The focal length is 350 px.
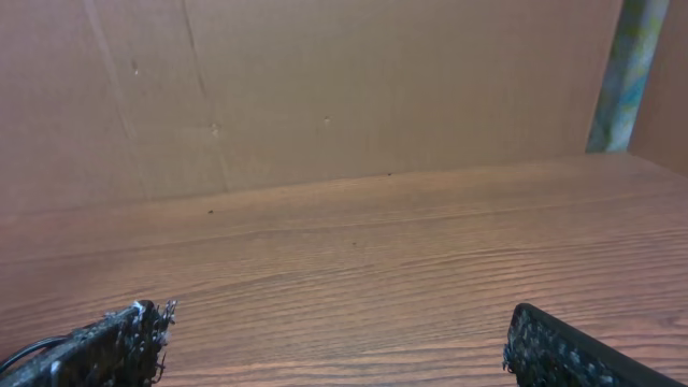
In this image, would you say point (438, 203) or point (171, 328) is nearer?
point (171, 328)

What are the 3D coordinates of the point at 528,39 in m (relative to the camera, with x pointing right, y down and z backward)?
(0.300, -0.244, -0.554)

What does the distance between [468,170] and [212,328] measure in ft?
1.58

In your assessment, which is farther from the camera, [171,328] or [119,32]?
[119,32]

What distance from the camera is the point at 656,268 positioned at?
355 millimetres

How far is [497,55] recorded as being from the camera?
563 millimetres

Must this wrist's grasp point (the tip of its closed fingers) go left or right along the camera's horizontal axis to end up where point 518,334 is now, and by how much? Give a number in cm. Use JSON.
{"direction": "right", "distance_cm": 4.6}

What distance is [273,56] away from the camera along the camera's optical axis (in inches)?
21.65

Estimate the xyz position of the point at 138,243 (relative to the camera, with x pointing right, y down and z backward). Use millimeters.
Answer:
(-293, 75, -502)

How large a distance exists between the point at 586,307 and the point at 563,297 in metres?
0.02

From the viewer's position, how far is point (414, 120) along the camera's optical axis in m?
0.60

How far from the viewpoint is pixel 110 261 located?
46.5 centimetres

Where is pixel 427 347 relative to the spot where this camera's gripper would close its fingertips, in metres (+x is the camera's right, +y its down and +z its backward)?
(0.074, 0.099, -0.203)

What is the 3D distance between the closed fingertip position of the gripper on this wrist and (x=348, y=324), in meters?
0.25

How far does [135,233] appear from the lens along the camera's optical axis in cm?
52.9

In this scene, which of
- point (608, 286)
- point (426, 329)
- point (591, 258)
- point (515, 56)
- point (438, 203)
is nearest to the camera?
point (426, 329)

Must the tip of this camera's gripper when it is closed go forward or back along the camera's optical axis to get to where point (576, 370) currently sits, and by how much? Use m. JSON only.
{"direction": "back", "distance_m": 0.026}

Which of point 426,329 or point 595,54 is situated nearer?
point 426,329

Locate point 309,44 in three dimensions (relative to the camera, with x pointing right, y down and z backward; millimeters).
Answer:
(-50, -230, -544)

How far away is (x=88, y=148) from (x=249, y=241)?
0.36 metres

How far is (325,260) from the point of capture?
0.42 metres

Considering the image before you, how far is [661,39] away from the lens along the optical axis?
552mm

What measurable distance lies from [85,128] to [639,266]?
793 mm

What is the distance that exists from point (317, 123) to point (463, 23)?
0.28m

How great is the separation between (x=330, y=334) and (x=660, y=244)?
38.1 centimetres

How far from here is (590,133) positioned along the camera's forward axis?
626 mm

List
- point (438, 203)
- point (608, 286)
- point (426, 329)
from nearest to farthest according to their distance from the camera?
point (426, 329)
point (608, 286)
point (438, 203)
